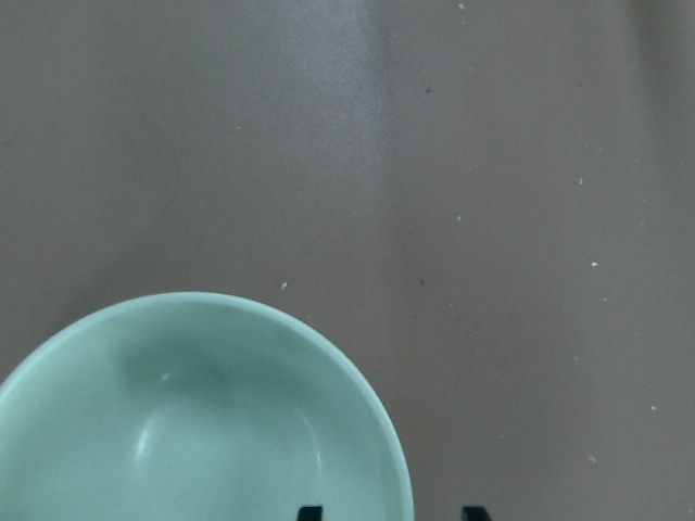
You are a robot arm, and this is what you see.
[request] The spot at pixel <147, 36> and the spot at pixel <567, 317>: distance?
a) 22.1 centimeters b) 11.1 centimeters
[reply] a
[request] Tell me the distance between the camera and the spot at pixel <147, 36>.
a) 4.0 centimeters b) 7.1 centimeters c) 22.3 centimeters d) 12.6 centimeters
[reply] c
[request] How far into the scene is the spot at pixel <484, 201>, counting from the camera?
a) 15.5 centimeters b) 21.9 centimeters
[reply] b
